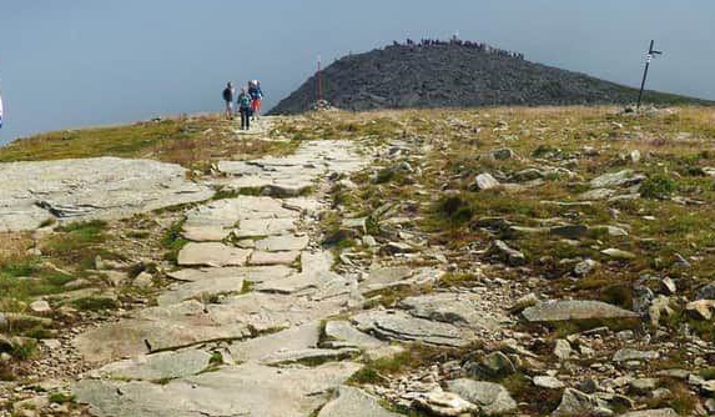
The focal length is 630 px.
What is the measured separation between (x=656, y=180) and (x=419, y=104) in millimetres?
51240

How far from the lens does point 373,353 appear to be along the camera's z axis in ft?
28.0

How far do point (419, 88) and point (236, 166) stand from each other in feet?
170

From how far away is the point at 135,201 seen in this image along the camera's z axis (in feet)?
54.9

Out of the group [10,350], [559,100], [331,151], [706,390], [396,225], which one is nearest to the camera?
[706,390]

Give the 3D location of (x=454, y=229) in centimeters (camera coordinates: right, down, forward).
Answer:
(213, 46, 1395)

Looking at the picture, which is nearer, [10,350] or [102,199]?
[10,350]

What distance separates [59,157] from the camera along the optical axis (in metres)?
25.6

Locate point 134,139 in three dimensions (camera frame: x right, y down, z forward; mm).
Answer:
(-10969, -3376, 31324)

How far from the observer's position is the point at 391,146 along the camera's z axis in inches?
1029

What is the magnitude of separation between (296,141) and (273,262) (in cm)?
1624

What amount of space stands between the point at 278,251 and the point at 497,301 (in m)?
5.36

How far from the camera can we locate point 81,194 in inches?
685

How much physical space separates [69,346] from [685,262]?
9.45 meters

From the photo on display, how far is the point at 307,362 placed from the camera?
8.51m

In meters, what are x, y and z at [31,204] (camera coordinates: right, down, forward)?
(-8.35, -0.10, 16.22)

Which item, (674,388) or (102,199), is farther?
(102,199)

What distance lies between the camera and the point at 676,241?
1108 cm

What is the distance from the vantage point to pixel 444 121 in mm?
33796

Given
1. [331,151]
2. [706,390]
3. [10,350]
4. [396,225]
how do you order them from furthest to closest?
[331,151] → [396,225] → [10,350] → [706,390]

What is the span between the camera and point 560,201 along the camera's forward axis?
14.6 metres

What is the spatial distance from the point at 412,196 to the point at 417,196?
13cm

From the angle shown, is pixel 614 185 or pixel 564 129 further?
pixel 564 129
